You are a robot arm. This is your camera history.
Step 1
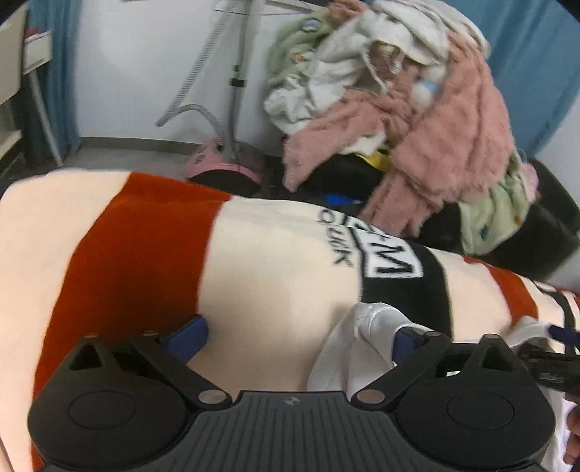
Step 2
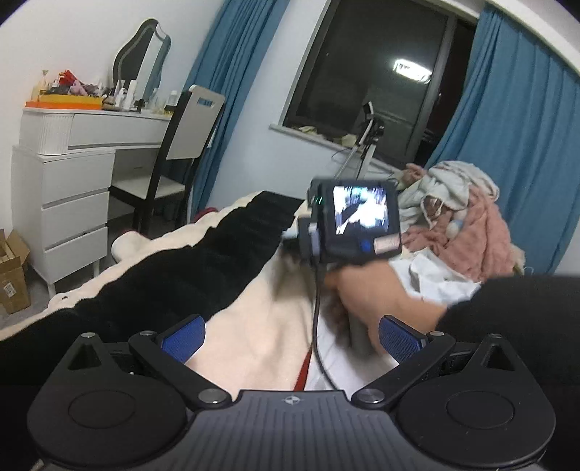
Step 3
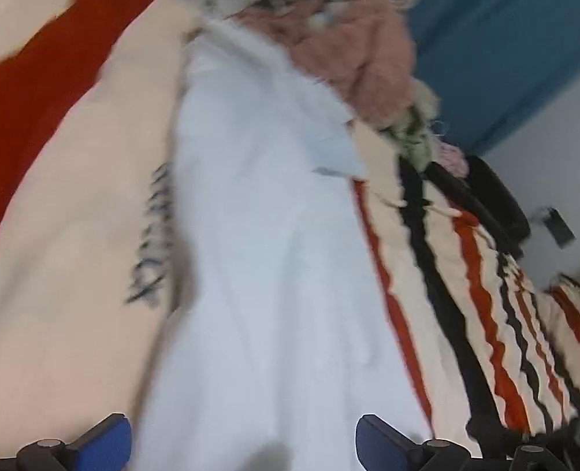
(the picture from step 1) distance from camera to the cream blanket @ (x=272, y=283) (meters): 0.145
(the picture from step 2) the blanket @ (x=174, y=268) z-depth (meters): 0.264
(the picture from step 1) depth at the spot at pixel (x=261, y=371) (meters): 0.125
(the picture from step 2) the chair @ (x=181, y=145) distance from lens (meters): 1.086
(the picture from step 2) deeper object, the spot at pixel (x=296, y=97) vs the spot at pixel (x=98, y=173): spot at pixel (x=296, y=97)
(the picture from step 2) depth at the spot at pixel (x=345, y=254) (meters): 0.269
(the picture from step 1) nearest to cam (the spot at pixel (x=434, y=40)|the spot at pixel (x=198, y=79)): spot at pixel (x=434, y=40)
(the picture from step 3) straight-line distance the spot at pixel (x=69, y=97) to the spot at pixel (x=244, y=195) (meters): 0.172
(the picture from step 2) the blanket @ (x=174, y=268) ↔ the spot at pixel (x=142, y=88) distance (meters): 1.552
